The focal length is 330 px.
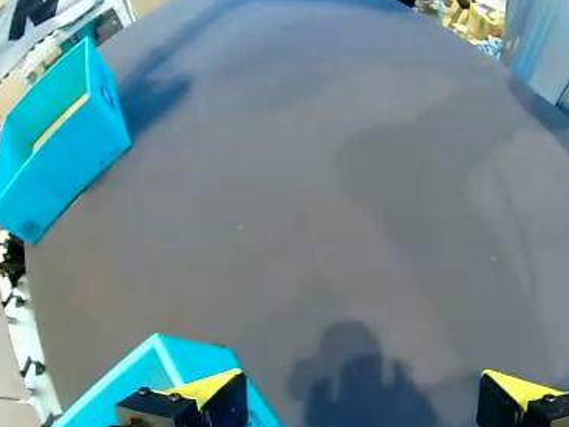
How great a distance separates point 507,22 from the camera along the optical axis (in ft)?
2.248

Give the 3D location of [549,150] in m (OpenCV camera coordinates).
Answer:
(0.394, -0.112, 0.374)

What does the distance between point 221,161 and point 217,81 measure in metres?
0.204

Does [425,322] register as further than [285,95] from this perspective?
No

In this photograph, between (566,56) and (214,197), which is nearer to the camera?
(214,197)

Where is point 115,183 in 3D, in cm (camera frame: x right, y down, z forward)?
(-30.7, -6.0, 53.0)

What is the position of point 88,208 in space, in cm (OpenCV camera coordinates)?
(-36.4, -2.1, 52.4)

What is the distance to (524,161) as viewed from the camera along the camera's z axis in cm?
37.6

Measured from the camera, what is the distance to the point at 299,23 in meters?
0.628

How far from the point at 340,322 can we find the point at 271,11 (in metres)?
0.702

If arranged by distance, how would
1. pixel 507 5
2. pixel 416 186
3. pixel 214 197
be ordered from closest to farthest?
pixel 416 186
pixel 214 197
pixel 507 5

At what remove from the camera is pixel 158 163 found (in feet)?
1.703

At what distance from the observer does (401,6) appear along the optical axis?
0.605 metres

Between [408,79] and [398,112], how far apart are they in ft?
0.275

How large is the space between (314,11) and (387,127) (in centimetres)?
40.2

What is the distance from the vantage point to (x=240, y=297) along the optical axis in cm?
38.3

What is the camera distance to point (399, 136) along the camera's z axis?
0.435 metres

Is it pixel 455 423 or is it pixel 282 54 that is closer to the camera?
pixel 455 423

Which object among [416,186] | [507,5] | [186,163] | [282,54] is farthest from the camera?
[507,5]

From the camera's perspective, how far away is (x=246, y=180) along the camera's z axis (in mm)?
458

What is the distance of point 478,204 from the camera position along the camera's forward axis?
1.195 feet

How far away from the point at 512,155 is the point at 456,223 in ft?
0.507

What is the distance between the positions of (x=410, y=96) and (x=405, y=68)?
0.244 ft
